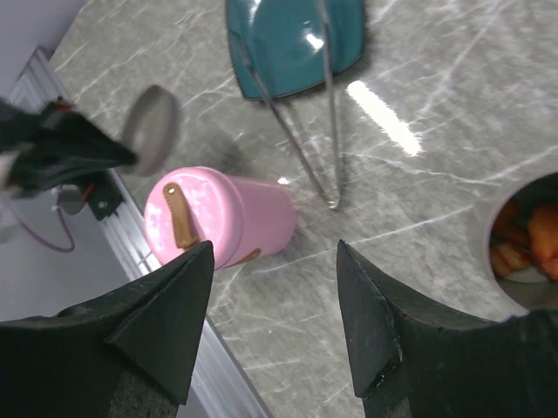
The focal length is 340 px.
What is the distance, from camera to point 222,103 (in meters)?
0.509

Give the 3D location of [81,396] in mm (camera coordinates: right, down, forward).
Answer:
(-36, 34, 60)

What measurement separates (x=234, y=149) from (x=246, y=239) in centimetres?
19.8

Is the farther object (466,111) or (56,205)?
(56,205)

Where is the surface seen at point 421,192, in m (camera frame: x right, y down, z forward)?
(0.157, -0.017, 0.396)

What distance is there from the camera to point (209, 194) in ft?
1.056

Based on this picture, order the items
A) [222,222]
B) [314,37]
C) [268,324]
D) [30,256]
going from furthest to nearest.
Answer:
[30,256] > [268,324] > [314,37] > [222,222]

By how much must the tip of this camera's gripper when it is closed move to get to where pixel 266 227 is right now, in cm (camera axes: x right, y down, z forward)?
(-1.6, 0.4, 23.0)

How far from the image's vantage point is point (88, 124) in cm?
38.0

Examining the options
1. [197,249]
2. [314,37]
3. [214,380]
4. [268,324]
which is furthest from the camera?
[214,380]

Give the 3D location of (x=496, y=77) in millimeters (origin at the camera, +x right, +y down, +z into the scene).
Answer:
(227, -140, 365)

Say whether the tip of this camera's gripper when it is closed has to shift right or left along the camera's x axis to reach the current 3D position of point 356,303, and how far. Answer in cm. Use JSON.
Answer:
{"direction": "right", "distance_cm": 2.7}

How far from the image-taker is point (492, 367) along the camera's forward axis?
4.1cm

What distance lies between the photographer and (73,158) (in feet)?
1.166

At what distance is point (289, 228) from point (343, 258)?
31.6cm

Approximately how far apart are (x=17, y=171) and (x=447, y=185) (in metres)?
0.436

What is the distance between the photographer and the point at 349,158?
0.431m

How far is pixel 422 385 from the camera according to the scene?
0.060m

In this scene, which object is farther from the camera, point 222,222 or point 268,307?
point 268,307

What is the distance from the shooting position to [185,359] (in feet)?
0.361

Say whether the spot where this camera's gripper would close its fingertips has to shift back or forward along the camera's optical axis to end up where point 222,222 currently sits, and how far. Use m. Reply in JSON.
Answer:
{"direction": "forward", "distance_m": 0.166}

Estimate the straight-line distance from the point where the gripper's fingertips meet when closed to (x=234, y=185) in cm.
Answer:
19.9

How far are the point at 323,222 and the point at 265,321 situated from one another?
0.163 m

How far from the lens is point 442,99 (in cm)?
38.7

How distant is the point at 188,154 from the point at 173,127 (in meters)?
0.183

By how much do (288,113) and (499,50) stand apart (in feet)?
0.823

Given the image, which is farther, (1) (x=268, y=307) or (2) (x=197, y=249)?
(1) (x=268, y=307)
